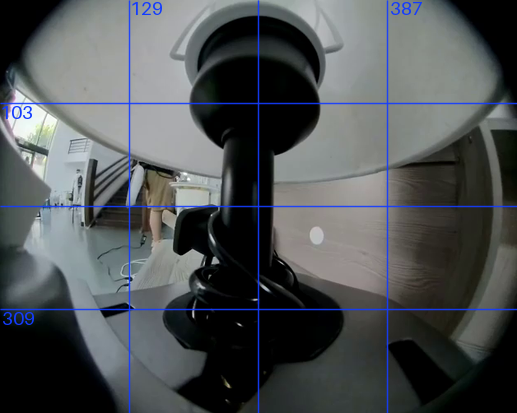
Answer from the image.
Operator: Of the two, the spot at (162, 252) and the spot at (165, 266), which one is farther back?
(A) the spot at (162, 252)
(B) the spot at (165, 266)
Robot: A
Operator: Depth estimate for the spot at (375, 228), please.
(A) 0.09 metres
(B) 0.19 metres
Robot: B
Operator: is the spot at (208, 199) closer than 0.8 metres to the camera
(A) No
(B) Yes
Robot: A
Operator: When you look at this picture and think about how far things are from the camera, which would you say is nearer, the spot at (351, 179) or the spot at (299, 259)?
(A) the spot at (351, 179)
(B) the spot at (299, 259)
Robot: A
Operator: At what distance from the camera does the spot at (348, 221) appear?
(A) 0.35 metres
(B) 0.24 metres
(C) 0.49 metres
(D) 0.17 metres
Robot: B
